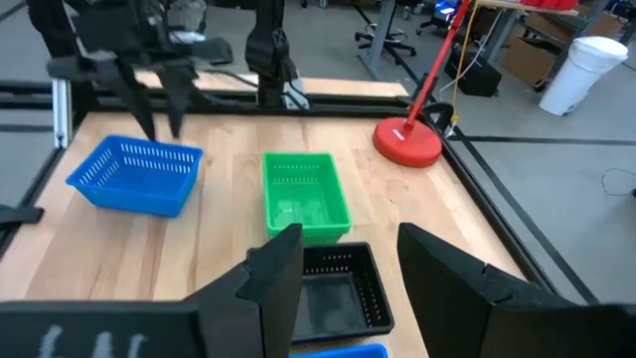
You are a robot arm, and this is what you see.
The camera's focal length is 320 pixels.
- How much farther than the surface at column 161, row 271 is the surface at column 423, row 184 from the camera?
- The depth of the surface at column 423, row 184 minus the depth of the surface at column 161, row 271 comes out to 199 mm.
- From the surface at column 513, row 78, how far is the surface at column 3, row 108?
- The vector from the surface at column 513, row 78 to the surface at column 3, row 108 has a length of 3699 mm.
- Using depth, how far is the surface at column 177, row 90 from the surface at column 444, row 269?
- Straight-line distance, the surface at column 177, row 90 to the surface at column 444, row 269: 343 mm.
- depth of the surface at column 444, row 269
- The surface at column 444, row 269 has a depth from the camera of 73 mm.
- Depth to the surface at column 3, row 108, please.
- The distance between the camera and the surface at column 3, row 108 comes out to 590 mm.
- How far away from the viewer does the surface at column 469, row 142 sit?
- The estimated depth of the surface at column 469, row 142 from the camera is 2206 mm.
